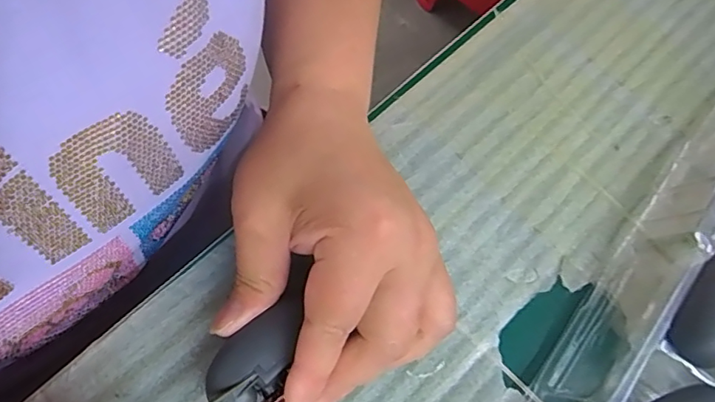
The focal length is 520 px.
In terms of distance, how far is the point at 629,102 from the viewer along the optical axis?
1.125ft

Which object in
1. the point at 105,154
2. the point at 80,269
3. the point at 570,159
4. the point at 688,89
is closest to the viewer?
the point at 105,154

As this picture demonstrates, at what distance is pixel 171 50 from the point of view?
17.1cm

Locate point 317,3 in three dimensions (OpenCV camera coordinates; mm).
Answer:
(-21, -95, 254)

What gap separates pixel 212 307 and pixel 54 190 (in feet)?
0.33

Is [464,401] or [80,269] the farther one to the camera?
[464,401]

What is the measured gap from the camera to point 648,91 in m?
0.35

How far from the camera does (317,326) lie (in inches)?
8.21

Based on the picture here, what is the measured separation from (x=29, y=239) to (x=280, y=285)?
0.10 m

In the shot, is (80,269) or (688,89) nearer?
(80,269)

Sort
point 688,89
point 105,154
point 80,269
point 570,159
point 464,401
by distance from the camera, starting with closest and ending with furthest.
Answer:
point 105,154 < point 80,269 < point 464,401 < point 570,159 < point 688,89

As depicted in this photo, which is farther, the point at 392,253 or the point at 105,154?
the point at 392,253

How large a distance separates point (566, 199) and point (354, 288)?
156 millimetres

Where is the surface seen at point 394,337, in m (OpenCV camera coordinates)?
(0.013, 0.054, 0.214)

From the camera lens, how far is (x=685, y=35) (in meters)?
0.38

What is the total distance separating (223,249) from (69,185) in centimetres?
9.9

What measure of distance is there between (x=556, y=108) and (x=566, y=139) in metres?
0.02

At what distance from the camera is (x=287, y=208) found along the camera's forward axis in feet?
0.70

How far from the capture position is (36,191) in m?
0.17

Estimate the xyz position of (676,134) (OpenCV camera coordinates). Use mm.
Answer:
(178, -38, 337)

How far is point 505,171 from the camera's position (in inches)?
12.18

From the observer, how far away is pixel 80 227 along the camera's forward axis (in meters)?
0.19

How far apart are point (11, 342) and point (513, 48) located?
32.0cm
